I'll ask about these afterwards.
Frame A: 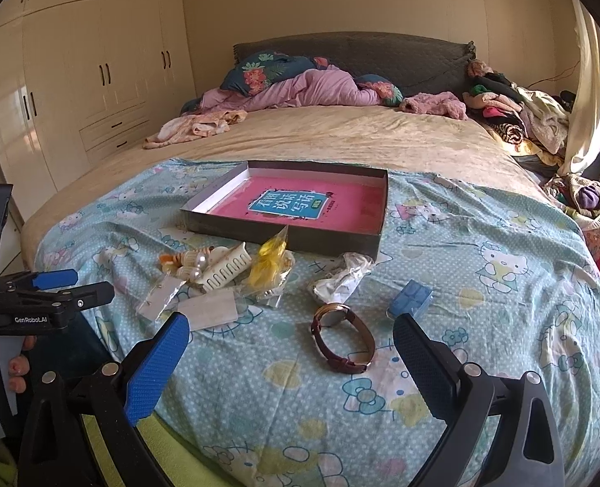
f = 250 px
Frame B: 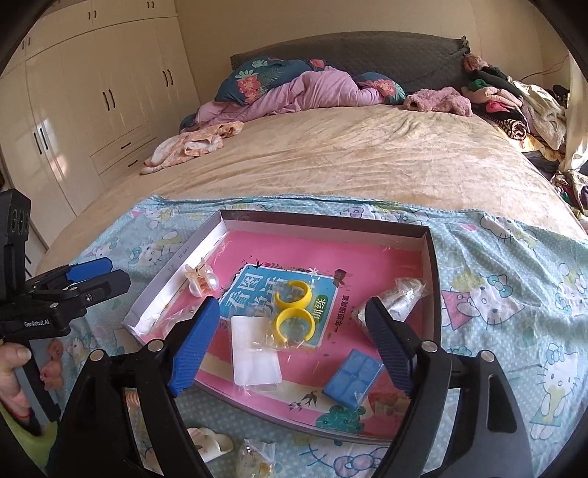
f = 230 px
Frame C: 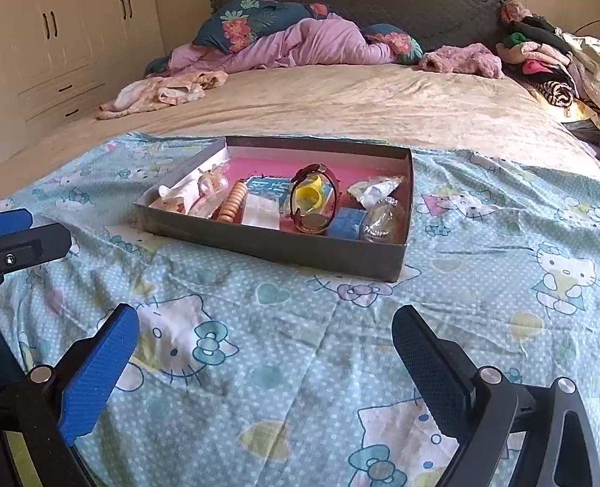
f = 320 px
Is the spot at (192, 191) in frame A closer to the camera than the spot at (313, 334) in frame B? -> No
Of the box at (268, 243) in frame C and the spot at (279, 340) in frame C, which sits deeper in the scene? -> The box at (268, 243) in frame C
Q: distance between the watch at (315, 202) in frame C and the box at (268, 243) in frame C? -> 4.0 inches
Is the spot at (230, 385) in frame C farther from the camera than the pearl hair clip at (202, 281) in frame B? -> No
